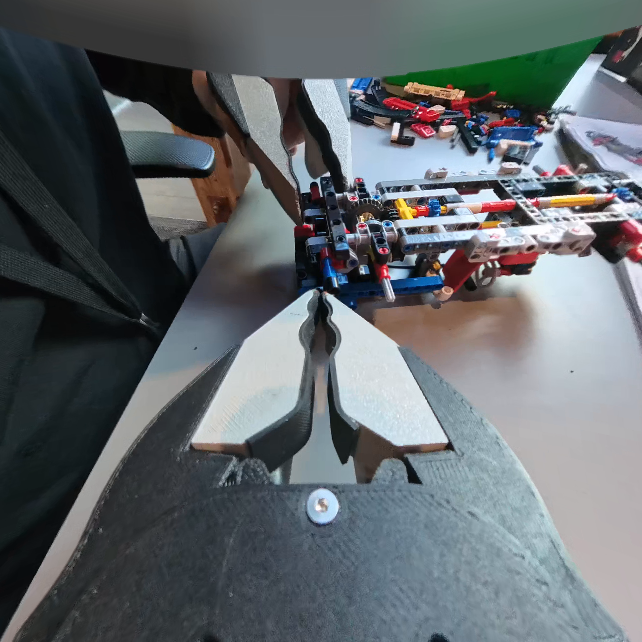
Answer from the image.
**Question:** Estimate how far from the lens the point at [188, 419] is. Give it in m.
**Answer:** 0.07 m

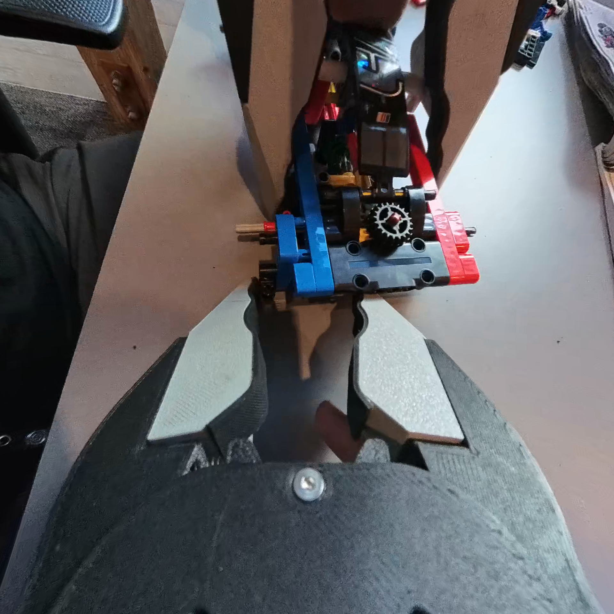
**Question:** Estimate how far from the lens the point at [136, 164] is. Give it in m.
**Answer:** 0.16 m

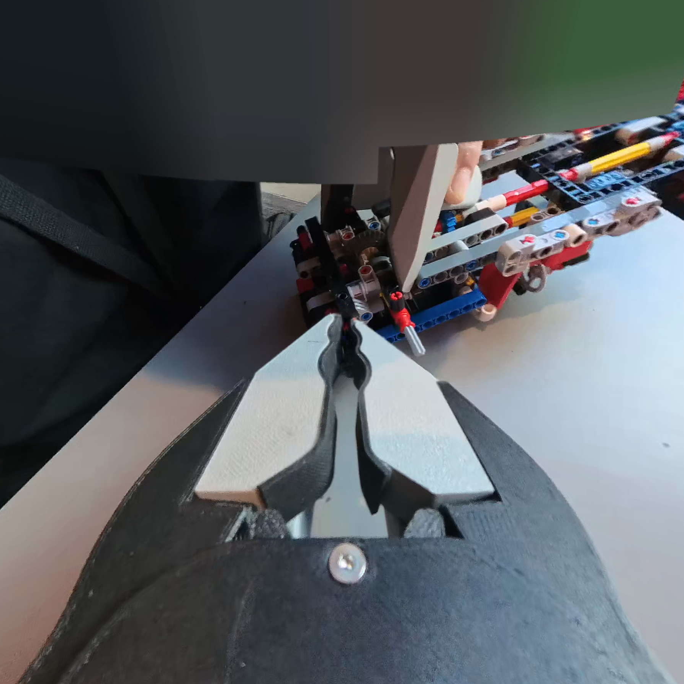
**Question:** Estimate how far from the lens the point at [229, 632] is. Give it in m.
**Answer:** 0.04 m

